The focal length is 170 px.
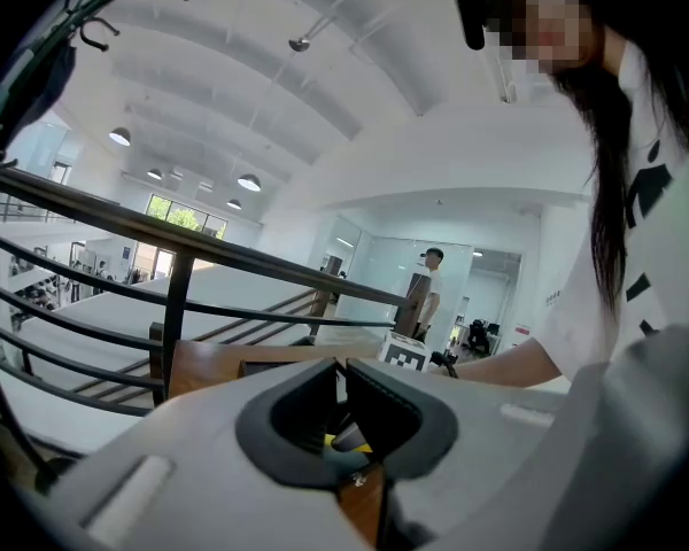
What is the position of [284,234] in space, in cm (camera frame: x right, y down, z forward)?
(-151.2, -102.5, 414.5)

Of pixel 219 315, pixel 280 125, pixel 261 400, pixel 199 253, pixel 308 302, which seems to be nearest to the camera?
pixel 261 400

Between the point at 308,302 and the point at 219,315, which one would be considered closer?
the point at 219,315

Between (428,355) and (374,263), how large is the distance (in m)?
4.023

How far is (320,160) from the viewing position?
341.6cm

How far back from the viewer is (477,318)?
4303mm

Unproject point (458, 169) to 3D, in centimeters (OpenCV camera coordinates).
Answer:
(110.0, -101.5, 133.7)

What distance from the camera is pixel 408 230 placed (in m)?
3.669

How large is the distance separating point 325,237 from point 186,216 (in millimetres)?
4741

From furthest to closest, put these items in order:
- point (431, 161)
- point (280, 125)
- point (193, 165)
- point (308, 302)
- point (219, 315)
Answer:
point (193, 165)
point (280, 125)
point (308, 302)
point (431, 161)
point (219, 315)

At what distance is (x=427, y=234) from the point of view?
11.001 feet

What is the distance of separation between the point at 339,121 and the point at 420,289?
3.126m

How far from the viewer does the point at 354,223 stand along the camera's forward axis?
4152 millimetres

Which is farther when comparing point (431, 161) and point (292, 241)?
point (292, 241)

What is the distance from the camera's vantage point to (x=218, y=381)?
0.287 metres

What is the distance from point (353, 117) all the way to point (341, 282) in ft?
10.518

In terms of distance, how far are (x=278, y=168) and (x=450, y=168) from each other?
4298mm

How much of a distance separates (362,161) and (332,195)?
744mm

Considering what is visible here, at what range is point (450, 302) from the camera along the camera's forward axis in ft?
9.397

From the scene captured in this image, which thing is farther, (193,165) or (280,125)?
(193,165)

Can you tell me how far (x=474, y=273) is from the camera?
4.531m

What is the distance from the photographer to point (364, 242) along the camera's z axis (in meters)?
4.291

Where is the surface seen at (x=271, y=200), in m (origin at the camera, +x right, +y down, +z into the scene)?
(-2.355, -2.440, 5.090)
